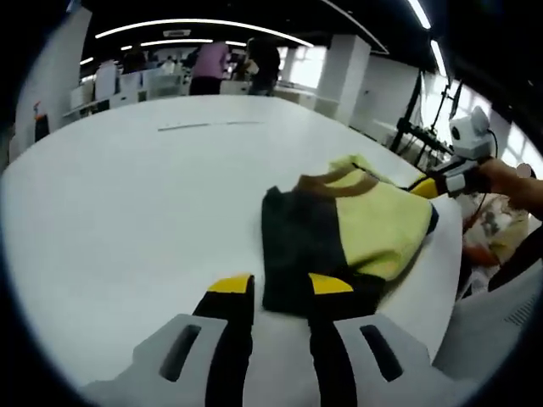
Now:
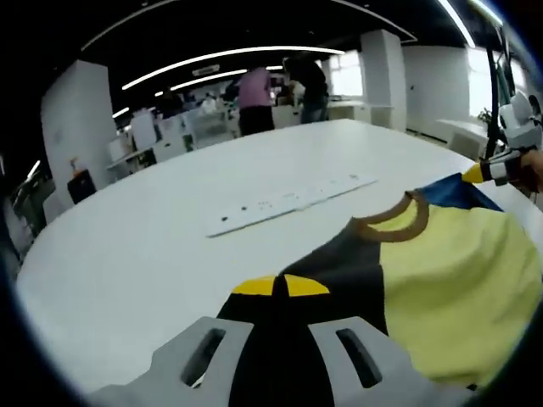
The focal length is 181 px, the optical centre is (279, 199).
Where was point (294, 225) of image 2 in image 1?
[203, 129]
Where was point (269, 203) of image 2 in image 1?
[194, 122]
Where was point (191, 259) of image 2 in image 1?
[146, 138]
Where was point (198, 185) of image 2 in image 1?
[154, 115]
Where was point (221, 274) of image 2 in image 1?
[161, 140]
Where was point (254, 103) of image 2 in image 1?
[206, 73]
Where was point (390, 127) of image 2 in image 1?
[333, 118]
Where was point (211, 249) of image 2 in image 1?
[158, 135]
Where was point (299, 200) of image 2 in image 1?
[211, 123]
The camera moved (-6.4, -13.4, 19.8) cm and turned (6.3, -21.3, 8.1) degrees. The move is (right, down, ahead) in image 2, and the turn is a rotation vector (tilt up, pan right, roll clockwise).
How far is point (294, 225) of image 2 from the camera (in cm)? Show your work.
In image 1: (203, 129)
Lens distortion: too large to triangulate
Depth: about 22.4 cm
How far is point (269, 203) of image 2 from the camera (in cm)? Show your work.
In image 1: (194, 122)
Lens distortion: too large to triangulate
Depth: about 27.1 cm
